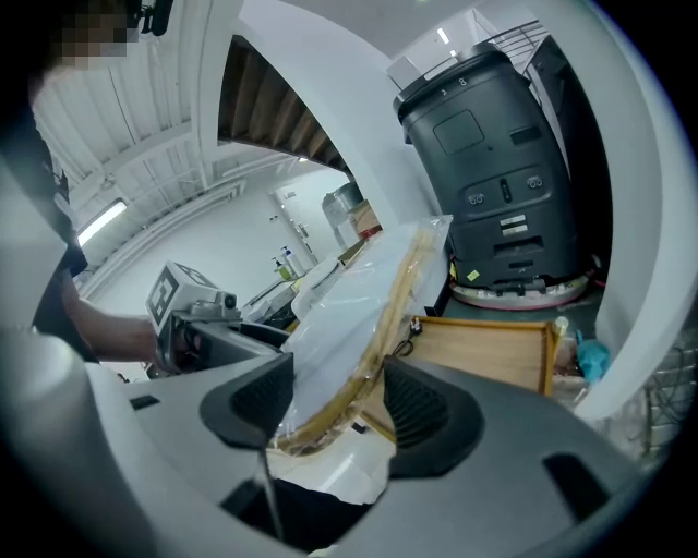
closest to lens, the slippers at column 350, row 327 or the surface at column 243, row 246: The slippers at column 350, row 327
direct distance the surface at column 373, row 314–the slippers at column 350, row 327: 16 millimeters
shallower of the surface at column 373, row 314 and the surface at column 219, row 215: The surface at column 373, row 314
